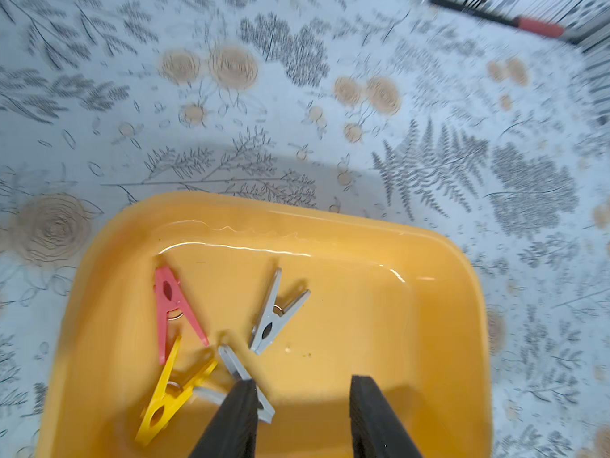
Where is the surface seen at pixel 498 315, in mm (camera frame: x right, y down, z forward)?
(184, 76, 295)

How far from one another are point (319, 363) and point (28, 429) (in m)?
0.173

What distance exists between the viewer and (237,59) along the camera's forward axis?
24.1 cm

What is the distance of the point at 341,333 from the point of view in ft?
0.759

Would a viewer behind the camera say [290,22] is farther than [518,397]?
No

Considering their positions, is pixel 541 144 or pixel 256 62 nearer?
pixel 256 62

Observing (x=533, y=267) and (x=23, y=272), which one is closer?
(x=23, y=272)

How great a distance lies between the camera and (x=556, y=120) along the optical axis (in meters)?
0.382

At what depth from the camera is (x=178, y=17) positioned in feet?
0.753

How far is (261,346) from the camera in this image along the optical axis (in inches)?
8.07

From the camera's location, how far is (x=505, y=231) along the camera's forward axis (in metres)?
0.316

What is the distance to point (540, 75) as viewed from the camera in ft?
1.276

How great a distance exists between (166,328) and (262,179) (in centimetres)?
11.8

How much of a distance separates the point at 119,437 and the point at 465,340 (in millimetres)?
230

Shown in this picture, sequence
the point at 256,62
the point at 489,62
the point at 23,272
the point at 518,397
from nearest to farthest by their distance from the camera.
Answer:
the point at 23,272 < the point at 256,62 < the point at 518,397 < the point at 489,62

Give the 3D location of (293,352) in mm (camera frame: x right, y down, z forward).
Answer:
(-9, 81, 215)

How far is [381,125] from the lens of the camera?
0.282 meters

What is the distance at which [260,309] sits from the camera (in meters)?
0.212

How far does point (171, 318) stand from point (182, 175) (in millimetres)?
92

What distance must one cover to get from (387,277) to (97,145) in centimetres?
23.4

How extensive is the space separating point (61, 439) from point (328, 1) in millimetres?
354

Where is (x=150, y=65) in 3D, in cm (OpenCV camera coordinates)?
(-11.5, -11.4, 21.7)

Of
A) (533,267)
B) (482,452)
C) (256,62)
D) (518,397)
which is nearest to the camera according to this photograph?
(482,452)
